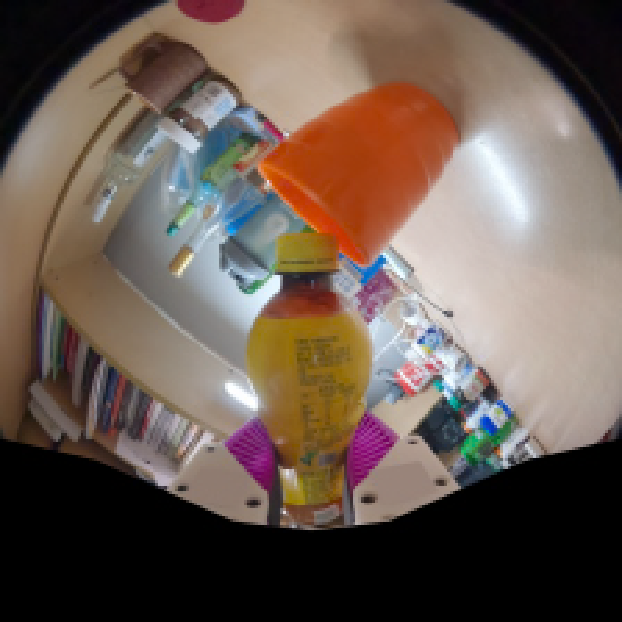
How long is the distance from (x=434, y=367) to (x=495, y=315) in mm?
440

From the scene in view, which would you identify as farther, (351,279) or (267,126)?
(351,279)

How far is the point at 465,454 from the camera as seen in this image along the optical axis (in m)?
0.457

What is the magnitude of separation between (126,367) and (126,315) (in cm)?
16.1

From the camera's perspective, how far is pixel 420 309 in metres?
0.540

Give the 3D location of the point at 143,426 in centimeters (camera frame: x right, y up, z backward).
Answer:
(-39.8, -27.4, -41.1)

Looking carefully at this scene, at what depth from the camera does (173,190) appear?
352 millimetres

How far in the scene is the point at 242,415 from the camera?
1.626 feet

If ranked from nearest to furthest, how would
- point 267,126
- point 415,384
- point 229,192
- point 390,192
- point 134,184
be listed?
point 390,192 < point 267,126 < point 229,192 < point 134,184 < point 415,384

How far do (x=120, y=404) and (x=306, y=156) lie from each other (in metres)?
0.572

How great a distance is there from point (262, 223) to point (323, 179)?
31.2 centimetres

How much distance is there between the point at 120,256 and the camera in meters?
0.572

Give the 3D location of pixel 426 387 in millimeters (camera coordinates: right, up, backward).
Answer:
(364, -249, -688)

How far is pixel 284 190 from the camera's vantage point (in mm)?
124

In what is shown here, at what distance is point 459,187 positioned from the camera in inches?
5.23

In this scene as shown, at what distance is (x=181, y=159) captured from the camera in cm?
33.2

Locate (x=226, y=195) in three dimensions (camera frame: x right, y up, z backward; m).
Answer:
(-0.137, 0.181, -0.338)

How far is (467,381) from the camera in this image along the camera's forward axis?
44.5 centimetres

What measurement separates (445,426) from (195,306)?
91.3cm

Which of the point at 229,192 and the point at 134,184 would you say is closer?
the point at 229,192

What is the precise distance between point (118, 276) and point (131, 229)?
0.590 feet

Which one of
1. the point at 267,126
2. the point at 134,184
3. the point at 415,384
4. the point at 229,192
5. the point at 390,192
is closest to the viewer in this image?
the point at 390,192

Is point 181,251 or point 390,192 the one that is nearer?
point 390,192
